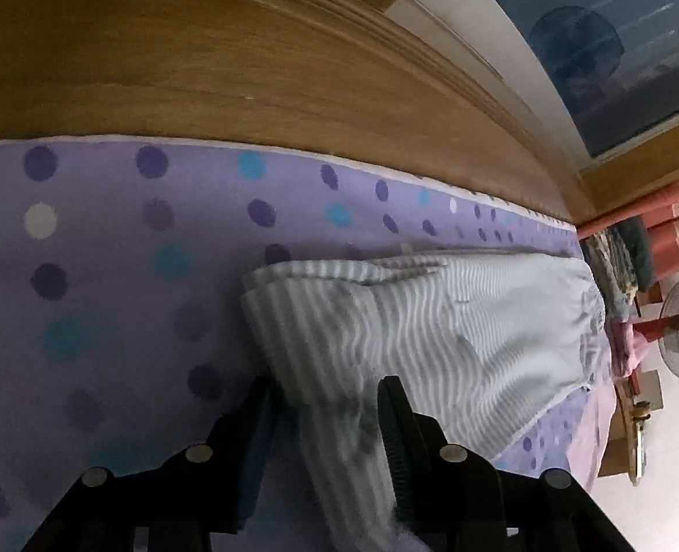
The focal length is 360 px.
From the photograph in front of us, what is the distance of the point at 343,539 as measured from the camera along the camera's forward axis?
0.107 metres

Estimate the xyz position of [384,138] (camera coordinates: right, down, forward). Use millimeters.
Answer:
(24, -74, 179)

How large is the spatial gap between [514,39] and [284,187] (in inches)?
11.06

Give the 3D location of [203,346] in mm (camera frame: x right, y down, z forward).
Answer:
(-46, 23, 112)

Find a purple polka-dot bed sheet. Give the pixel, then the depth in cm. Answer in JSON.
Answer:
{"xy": [40, 282], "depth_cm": 8.0}

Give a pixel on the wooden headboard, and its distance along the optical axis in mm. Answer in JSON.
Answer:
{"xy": [156, 50], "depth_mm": 80}

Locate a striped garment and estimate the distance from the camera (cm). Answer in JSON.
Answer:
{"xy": [446, 333], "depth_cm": 18.1}

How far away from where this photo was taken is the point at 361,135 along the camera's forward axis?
0.560 ft

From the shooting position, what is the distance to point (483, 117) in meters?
0.188

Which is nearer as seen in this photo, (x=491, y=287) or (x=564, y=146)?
(x=491, y=287)

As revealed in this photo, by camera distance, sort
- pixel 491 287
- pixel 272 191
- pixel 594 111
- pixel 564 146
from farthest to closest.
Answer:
pixel 564 146 > pixel 594 111 > pixel 491 287 > pixel 272 191

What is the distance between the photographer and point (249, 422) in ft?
0.295

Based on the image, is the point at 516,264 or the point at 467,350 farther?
the point at 516,264

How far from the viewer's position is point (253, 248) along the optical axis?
0.453 feet

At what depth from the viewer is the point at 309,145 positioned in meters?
0.164

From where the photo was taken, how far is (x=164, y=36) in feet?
0.253

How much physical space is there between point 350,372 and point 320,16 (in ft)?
0.415

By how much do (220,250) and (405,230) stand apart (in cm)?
12.3

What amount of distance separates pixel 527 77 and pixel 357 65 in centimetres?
31.2

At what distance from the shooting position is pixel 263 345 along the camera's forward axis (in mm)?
121
